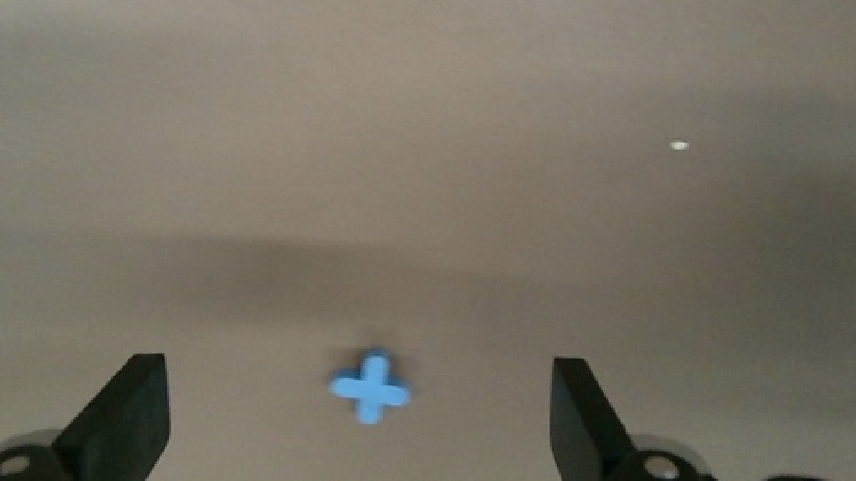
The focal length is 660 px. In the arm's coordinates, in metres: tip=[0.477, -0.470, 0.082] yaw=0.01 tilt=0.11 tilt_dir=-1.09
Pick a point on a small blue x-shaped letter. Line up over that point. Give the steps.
Small blue x-shaped letter: at (379, 392)
Spot straight below the gripper: (361, 264)
Offset right in the picture ≈ 0.004 m
Offset up in the picture ≈ -0.051 m
Picture right, in the arm's axes = (cos(yaw), sin(yaw)) = (cos(0.01), sin(0.01)) = (1.000, 0.010)
Picture up, in the arm's axes = (-sin(yaw), cos(yaw)) = (-0.010, 1.000)
Move = offset right · picture right + offset up · picture up = 0.004 · (1.000, 0.010) + (-0.051) · (-0.010, 1.000) = (0.005, -0.051) m
Target = tip + move = (0.477, -0.470) + (0.005, -0.051) = (0.482, -0.521) m
Distance to move = √(0.005² + (-0.051)²) = 0.051 m
Already lined up (within 0.02 m)? 0.051 ≥ 0.02, so no
